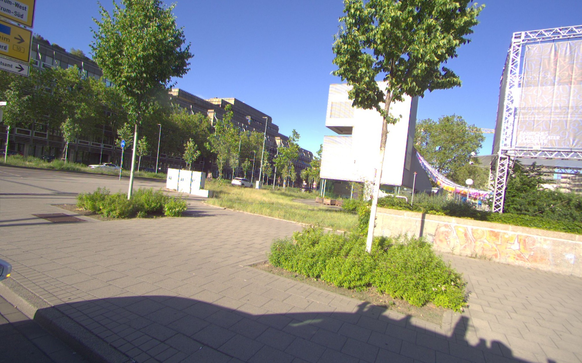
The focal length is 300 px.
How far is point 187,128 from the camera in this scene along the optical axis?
77997mm

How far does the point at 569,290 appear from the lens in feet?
18.2

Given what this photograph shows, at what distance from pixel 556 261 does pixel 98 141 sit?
77.1 metres

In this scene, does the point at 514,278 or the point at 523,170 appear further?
the point at 523,170

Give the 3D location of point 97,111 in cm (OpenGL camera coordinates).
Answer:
(-3460, 1342, -5303)

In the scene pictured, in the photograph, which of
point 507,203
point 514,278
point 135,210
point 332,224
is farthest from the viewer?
point 507,203

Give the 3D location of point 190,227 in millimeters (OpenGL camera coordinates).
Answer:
(-2495, -908, -7358)

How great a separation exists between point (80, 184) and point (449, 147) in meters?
67.5

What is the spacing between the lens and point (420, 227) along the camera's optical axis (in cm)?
833

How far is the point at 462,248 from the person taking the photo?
7831 millimetres

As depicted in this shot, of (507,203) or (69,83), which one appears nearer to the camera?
(507,203)

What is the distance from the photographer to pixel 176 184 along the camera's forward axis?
19.8 metres

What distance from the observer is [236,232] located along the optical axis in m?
7.42

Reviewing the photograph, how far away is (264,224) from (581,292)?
722 centimetres

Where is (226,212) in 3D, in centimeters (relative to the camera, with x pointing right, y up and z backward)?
(-243, -80, -1108)

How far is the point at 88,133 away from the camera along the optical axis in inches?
2002

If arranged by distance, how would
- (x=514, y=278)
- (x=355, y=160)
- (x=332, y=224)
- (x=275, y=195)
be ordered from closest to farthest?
1. (x=514, y=278)
2. (x=332, y=224)
3. (x=275, y=195)
4. (x=355, y=160)

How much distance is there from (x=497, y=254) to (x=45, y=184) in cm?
1824

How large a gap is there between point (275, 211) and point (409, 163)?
26400mm

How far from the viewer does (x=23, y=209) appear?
24.3 feet

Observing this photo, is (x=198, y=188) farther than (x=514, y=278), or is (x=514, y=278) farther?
(x=198, y=188)

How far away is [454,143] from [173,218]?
72730 millimetres

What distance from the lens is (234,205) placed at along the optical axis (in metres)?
12.8
